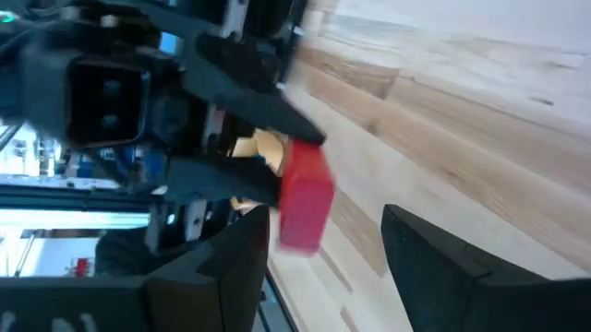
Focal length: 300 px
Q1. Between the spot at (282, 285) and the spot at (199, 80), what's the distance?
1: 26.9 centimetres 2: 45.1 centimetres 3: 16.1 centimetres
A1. 2

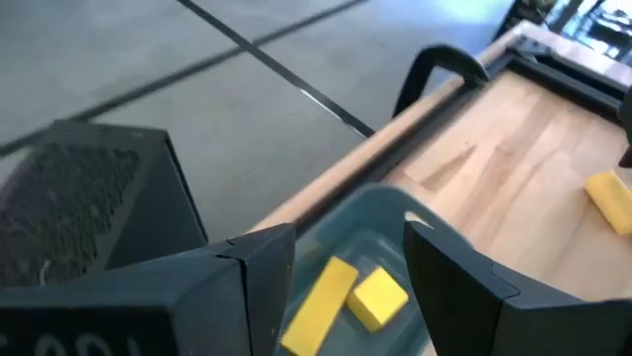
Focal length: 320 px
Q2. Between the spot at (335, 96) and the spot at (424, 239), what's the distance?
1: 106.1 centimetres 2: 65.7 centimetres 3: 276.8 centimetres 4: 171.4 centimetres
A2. 4

